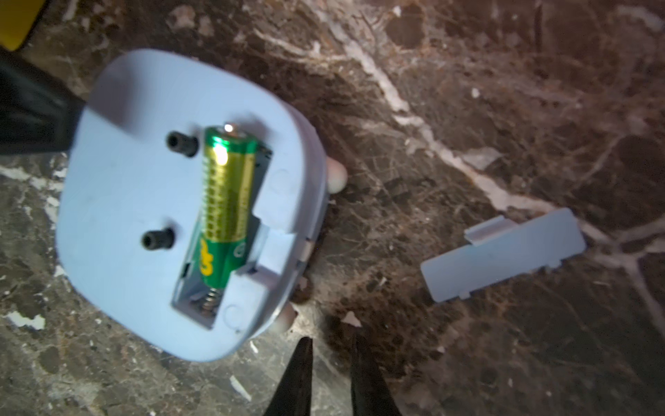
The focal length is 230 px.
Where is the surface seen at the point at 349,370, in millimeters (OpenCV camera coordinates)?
(9, 66, 106)

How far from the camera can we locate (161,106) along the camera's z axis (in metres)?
0.076

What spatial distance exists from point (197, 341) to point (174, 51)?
13.1 centimetres

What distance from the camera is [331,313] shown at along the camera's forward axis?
0.107 m

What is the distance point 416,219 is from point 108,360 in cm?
18.3

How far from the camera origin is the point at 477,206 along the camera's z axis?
0.095m

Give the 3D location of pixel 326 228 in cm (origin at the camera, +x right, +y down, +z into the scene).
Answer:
(-0.2, 0.6, 10.6)

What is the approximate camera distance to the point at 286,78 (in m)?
0.109

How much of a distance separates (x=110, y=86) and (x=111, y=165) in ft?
0.083

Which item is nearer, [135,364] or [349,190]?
[349,190]

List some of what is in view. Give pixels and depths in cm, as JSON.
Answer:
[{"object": "loose light blue bay cover", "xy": [503, 252], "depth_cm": 9.1}]

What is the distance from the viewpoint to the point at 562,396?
0.090 metres

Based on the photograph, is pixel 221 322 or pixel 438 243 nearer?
pixel 221 322

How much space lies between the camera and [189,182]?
0.075 metres

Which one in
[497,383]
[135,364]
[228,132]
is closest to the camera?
[228,132]

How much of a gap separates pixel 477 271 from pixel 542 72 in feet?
0.249

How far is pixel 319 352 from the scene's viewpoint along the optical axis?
108 mm

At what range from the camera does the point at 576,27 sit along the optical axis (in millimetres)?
87
